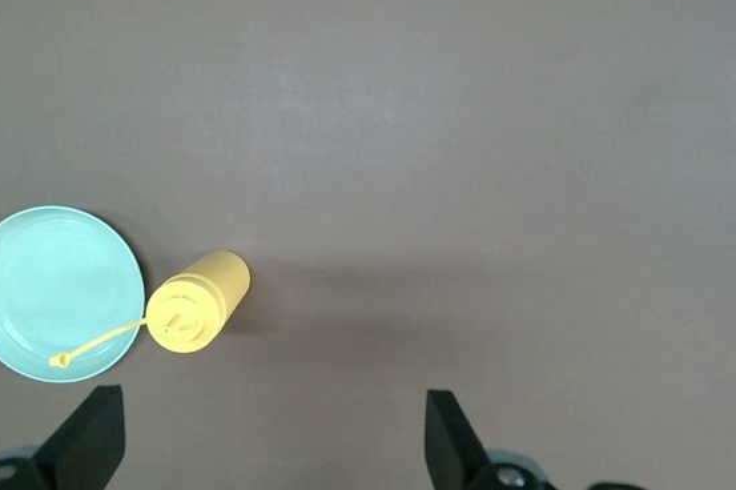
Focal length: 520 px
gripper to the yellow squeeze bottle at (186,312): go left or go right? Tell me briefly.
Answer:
Left, judging by the image.
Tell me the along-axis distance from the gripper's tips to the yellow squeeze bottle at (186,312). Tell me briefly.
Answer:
Something like 245 mm.
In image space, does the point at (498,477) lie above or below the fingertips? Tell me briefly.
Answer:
The point at (498,477) appears below the fingertips in the image.
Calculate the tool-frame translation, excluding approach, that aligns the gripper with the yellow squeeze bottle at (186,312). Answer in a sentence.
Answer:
You'd move 88 mm to the left and 46 mm down.
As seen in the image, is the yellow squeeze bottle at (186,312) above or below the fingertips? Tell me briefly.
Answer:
In the image, the yellow squeeze bottle at (186,312) is above the fingertips.
